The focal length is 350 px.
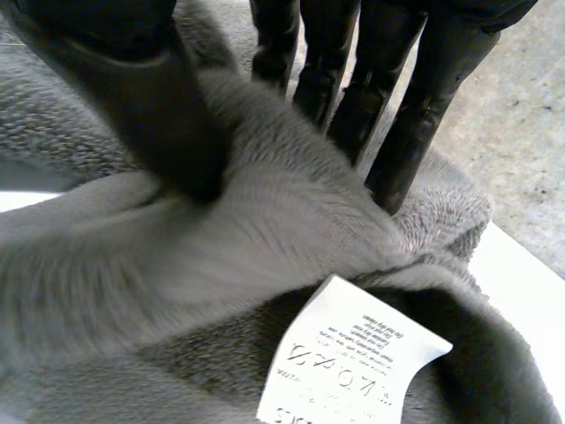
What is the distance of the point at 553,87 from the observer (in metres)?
0.479

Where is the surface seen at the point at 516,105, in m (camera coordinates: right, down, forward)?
(0.349, -0.152, 0.505)

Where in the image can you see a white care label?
(352, 367)

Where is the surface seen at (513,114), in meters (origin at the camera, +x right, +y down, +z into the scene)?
(0.346, -0.140, 0.509)

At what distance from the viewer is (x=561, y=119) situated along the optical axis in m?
0.478

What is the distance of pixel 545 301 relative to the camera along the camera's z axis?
1.256 feet

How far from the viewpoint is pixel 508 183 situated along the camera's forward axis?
522 millimetres

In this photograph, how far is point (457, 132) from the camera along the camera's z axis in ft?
1.822

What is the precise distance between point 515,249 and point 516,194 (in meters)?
0.089

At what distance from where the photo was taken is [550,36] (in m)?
0.476

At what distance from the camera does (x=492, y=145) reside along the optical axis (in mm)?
529

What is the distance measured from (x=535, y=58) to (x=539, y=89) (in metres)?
0.044

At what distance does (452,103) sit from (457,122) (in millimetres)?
31

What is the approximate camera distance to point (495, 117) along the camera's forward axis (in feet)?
1.714
